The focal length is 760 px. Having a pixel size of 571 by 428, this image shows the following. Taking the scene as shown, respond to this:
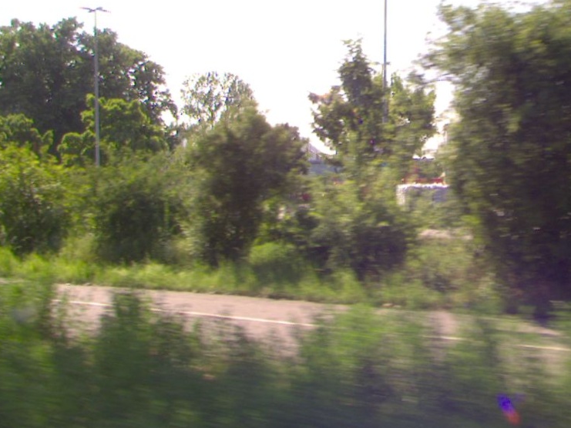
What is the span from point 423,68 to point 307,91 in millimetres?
12898

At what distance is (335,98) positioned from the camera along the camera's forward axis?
21081mm

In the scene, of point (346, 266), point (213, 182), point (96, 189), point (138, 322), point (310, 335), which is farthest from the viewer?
point (96, 189)

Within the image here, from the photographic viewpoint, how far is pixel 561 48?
9.10 m

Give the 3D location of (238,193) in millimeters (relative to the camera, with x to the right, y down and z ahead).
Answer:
(-843, -375, 14485)

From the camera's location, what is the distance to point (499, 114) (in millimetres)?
9860

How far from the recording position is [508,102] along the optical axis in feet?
29.9

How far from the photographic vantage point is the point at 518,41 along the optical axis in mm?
9280

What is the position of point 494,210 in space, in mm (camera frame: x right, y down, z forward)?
(2553, -36, 9006)

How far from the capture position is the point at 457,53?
9781mm

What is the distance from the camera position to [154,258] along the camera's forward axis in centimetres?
1587

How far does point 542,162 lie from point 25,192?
13987 mm

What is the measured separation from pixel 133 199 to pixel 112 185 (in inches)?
45.8

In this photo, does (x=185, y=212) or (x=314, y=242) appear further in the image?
(x=185, y=212)

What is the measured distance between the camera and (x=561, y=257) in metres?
9.33

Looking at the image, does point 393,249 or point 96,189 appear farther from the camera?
point 96,189

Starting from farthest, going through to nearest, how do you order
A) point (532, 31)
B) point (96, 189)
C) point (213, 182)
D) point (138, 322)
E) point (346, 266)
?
point (96, 189) > point (213, 182) > point (346, 266) > point (532, 31) > point (138, 322)

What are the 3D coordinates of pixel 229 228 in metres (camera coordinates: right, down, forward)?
(-1.03, 0.26, 14.67)

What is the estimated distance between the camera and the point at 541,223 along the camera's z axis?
897 centimetres

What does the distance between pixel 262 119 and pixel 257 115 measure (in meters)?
0.25

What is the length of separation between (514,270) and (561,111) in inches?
109

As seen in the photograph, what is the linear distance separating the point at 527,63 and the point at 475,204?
183 cm

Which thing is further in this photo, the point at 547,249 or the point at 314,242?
the point at 314,242
